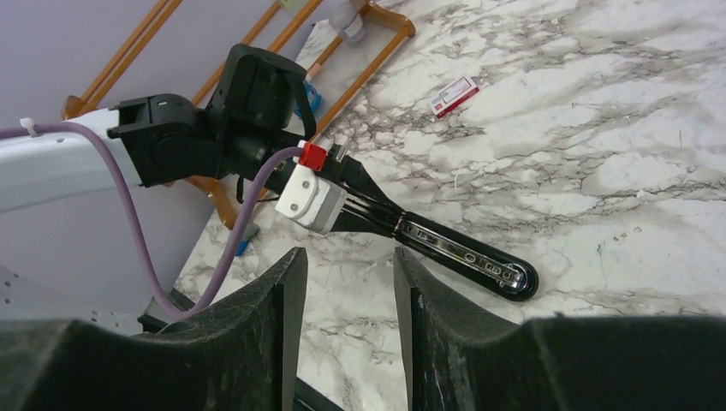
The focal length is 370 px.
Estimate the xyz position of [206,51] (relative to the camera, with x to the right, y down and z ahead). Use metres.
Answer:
(-0.334, -0.329, 0.778)

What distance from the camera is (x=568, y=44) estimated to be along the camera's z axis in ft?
1.536

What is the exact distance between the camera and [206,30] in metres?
0.770

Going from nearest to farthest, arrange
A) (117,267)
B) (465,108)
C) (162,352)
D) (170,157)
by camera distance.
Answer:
(162,352) → (170,157) → (465,108) → (117,267)

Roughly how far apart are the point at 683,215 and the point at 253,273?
565mm

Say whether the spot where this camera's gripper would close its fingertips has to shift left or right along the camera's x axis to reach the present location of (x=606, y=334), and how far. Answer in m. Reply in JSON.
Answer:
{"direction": "right", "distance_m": 0.027}

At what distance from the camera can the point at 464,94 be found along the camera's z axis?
0.518m

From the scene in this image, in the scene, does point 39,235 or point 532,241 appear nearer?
point 532,241

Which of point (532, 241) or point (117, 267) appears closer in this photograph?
point (532, 241)

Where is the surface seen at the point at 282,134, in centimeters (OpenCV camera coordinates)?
(-8.3, -7.5, 37.6)

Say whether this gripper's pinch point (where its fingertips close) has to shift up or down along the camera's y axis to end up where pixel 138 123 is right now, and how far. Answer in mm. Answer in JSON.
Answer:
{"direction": "up", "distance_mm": 91}

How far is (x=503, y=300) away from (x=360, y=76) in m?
0.461

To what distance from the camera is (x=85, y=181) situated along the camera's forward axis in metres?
0.310

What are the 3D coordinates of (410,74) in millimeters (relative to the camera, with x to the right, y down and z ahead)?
(76, -222, 620)

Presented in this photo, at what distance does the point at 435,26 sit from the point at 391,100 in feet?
0.516

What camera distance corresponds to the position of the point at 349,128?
0.650 meters

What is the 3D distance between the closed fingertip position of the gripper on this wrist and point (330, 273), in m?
0.385

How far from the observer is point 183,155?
334 mm

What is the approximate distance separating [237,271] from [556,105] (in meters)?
0.550

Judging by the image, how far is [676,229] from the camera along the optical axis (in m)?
0.319

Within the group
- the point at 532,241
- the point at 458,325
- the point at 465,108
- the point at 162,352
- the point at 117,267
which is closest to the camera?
the point at 162,352

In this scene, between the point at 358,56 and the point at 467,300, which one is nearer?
the point at 467,300

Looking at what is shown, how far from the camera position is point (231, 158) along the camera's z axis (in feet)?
1.192

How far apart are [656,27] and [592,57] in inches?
2.57

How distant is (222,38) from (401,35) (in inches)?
16.00

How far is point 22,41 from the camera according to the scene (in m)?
0.576

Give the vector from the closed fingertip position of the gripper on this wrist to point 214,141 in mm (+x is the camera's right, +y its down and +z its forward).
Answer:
(-135, -80, 195)
